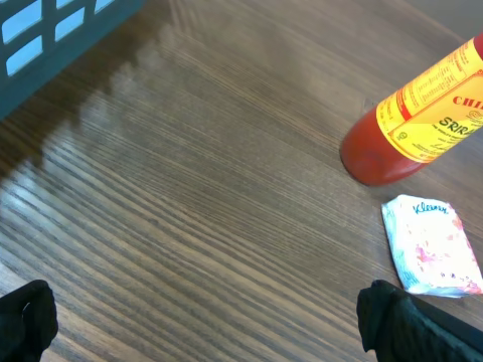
Pointing the fingers straight at the bottle located at (x=478, y=80) calls for a shift of 6 inches right and 2 inches up.
The soft squarish Kleenex pack located at (x=436, y=262) is positioned to the gripper's right.
In camera coordinates, the soft squarish Kleenex pack located at (x=436, y=262) has a depth of 9 inches.
The distance from the camera to the bottle located at (x=478, y=80) is 8 inches.
